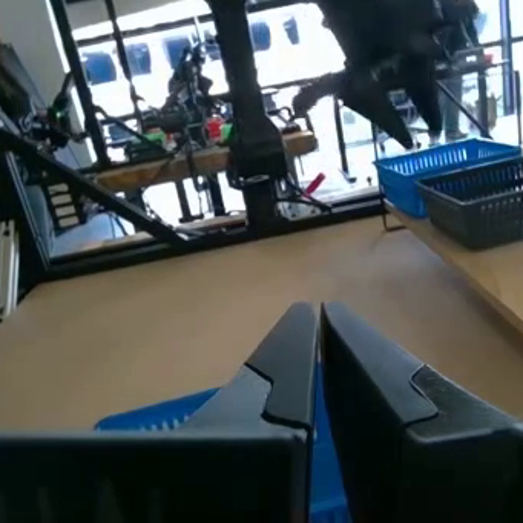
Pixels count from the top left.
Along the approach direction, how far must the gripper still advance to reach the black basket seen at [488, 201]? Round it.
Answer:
about 33 centimetres
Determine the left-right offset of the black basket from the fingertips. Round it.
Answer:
right 17 centimetres
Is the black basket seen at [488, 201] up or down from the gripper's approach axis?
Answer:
down
